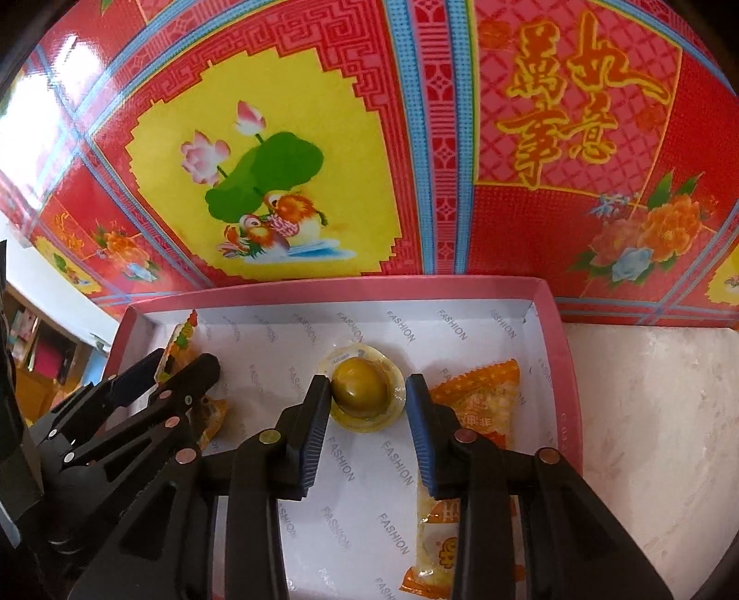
**Question:** I'd like the distance from the camera to pixel (365,129). (in inches) Roughly is fine.
**Answer:** 3 inches

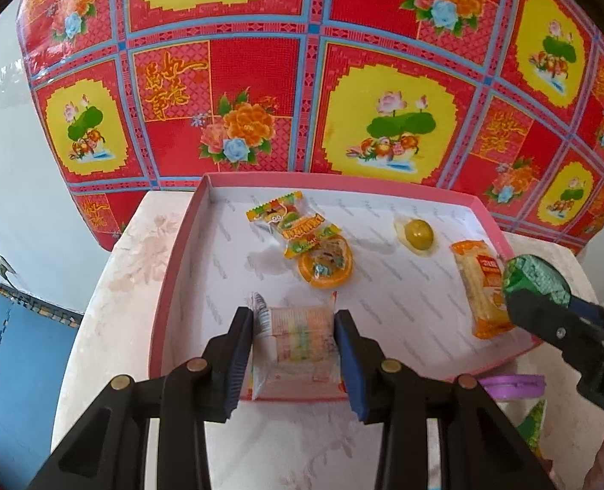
**Question:** I'd like the distance from the camera to pixel (418,262). (in inches) Roughly is fine.
**Answer:** 8 inches

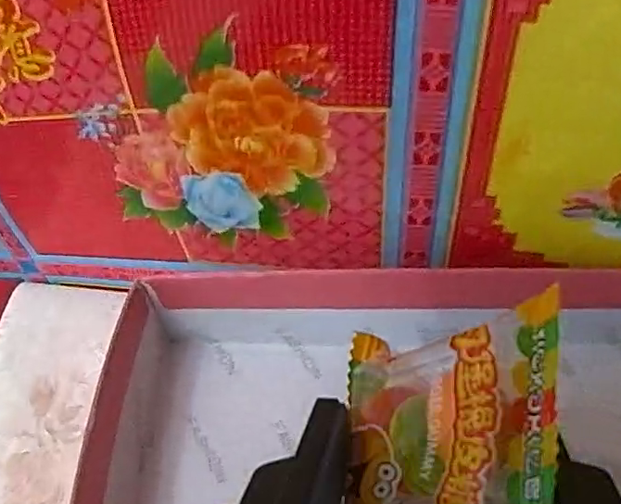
**Question:** I'd like the distance from the camera to pixel (163,469). (in inches) Roughly is fine.
**Answer:** 6 inches

